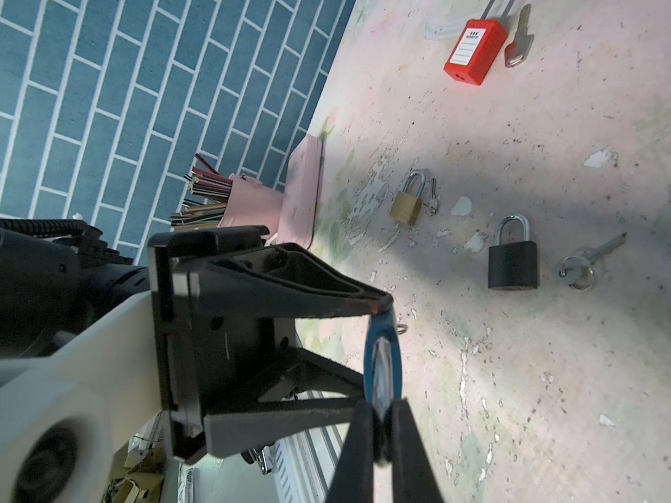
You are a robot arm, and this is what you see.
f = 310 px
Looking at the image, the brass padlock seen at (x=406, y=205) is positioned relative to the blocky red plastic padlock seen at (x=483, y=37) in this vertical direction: down.
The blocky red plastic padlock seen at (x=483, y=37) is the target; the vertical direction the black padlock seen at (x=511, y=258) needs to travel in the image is up.
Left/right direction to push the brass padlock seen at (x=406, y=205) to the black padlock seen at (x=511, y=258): right.
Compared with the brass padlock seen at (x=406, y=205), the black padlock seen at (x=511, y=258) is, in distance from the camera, closer.
